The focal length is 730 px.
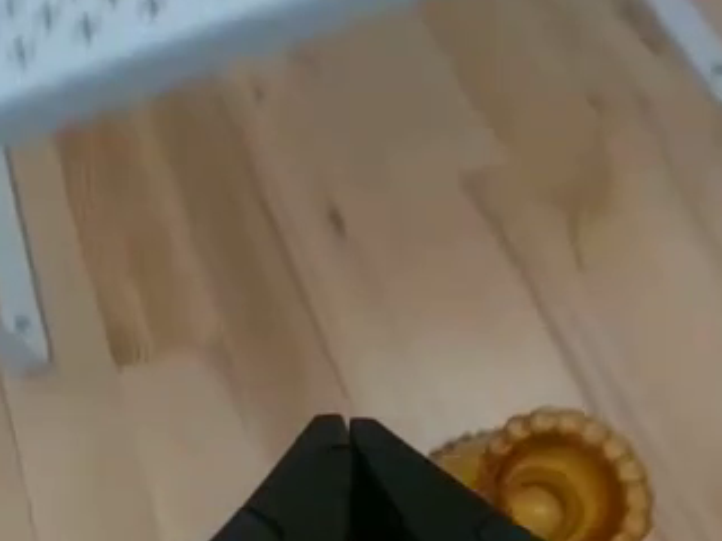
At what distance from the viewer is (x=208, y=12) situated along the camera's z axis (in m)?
0.164

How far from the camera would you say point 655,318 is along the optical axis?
10.78 inches

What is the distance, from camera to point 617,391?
262mm

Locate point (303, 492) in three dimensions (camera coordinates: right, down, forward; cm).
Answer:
(-0.6, 2.4, 7.7)

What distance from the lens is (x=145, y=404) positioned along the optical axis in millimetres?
262

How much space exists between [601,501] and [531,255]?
5.42 inches

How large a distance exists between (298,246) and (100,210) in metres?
0.086

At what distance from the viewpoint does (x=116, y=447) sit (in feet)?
0.836

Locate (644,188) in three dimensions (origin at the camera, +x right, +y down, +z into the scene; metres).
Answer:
(0.107, -0.031, 0.297)

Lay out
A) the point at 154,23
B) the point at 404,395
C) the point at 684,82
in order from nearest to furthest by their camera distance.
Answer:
the point at 154,23
the point at 404,395
the point at 684,82

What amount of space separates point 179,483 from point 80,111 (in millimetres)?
140

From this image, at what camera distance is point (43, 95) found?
15.9cm

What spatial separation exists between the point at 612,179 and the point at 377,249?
9.5 centimetres

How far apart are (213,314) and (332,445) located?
0.633 ft

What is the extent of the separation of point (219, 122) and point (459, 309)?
0.428 ft

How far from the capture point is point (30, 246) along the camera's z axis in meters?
0.293

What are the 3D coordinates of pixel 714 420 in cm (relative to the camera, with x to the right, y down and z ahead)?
(11.8, 5.1, 25.8)

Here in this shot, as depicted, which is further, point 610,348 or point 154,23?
point 610,348

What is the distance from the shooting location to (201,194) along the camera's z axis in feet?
0.988

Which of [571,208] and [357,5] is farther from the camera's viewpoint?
[571,208]

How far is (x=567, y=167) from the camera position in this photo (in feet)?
0.990

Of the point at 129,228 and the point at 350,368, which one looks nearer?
the point at 350,368

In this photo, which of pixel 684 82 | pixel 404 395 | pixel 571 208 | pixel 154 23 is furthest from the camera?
pixel 684 82
